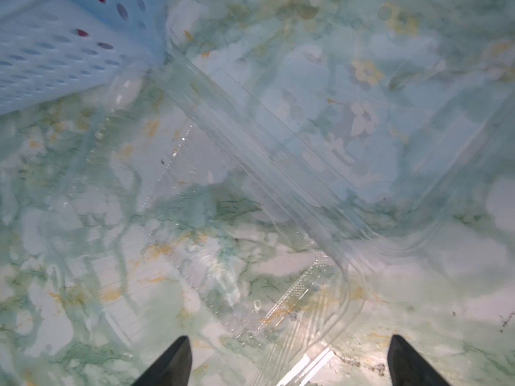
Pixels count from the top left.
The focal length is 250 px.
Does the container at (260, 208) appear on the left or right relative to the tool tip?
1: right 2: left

2: left

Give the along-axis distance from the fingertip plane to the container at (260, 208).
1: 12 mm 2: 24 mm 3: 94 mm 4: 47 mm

3: 94 mm

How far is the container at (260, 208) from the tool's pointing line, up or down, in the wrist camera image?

up by 11 mm

